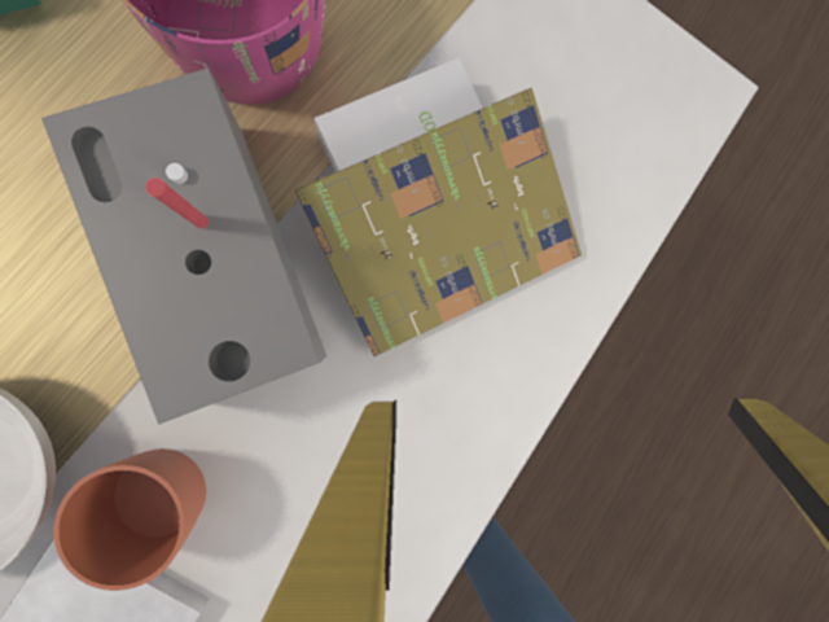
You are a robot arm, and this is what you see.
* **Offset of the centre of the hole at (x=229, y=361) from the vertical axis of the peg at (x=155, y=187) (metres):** 0.067
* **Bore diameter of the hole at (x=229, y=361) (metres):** 0.019
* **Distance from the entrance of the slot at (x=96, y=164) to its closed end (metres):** 0.008
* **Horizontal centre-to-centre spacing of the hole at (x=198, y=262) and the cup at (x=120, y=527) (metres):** 0.134
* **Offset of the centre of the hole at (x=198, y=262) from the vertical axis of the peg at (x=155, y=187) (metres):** 0.019
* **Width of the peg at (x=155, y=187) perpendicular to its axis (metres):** 0.007
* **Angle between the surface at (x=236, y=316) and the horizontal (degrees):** 0
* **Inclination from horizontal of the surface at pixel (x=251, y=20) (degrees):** 0
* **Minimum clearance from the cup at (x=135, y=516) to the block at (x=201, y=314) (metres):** 0.028
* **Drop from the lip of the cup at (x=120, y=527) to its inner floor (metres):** 0.053
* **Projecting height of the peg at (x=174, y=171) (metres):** 0.006
